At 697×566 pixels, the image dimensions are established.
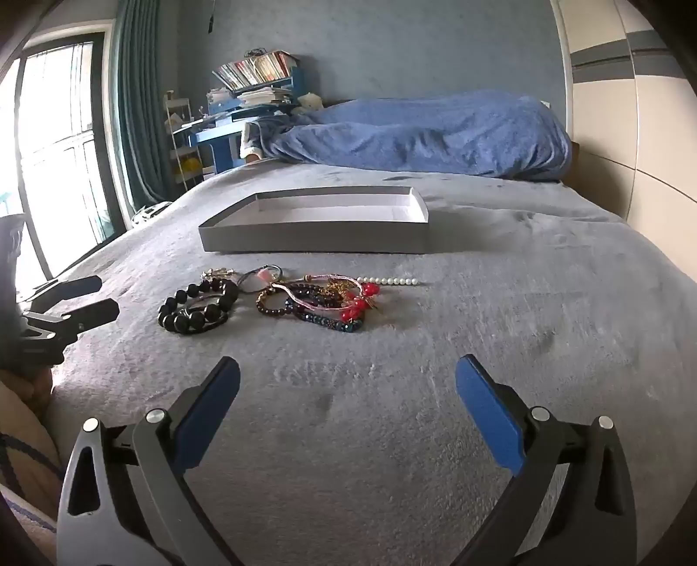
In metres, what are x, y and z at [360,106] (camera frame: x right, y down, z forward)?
(0.073, -0.867, 1.092)

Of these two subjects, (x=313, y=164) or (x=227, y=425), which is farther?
(x=313, y=164)

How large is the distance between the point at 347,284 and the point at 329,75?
73.53 inches

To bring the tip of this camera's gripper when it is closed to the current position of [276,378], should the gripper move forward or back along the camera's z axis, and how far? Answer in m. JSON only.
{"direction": "forward", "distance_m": 0.028}

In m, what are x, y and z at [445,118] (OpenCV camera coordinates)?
(0.408, -0.683, 0.887)

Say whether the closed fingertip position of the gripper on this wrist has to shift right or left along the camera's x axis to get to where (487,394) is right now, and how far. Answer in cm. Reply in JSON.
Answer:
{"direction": "right", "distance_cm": 4.8}

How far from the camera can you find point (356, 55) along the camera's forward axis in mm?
1301

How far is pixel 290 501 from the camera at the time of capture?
90mm

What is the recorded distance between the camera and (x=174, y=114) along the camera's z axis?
1553mm

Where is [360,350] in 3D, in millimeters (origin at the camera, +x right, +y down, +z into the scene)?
(10, 43, 176)

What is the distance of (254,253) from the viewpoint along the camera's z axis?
1.052 ft

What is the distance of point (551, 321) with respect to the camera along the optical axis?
175 millimetres

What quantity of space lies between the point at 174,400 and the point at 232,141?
222.3cm

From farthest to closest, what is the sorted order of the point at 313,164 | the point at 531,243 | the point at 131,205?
the point at 131,205
the point at 313,164
the point at 531,243

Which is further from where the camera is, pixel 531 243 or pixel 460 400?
pixel 531 243

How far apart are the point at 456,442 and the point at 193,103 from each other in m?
2.653

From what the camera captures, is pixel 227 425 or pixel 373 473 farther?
pixel 227 425

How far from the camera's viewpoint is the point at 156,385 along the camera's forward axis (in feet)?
0.479

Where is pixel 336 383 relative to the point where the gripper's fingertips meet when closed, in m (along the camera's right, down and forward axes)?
(-0.006, 0.022, 0.024)

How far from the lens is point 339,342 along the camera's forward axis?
0.603ft

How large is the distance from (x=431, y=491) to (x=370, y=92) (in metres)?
1.928

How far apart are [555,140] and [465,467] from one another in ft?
3.458

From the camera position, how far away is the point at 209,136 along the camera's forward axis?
1.439m

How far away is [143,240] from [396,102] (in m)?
1.170

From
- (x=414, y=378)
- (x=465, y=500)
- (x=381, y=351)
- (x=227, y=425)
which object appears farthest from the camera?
(x=381, y=351)

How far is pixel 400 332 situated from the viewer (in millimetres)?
187

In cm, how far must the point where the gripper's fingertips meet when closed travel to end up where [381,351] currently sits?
5.0
